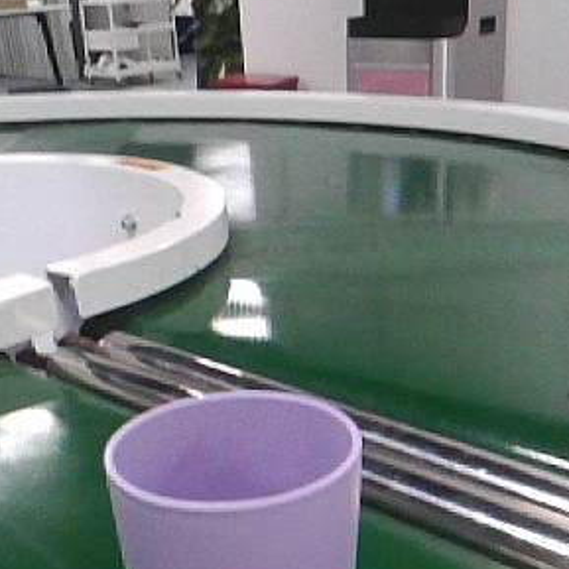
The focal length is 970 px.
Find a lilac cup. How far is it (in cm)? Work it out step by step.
Pixel: (235, 530)
Edge pixels: (125, 562), (359, 509)
Size in pixels = sqrt((359 - 125)^2 + (562 - 509)^2) = 240 px
Physical size ≈ 7.0 cm
Distance = focal length * physical size / size in pixels = 970 * 7.0 / 240 = 28.3 cm
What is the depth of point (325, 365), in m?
0.610
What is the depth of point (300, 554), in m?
0.271
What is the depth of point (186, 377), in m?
0.598
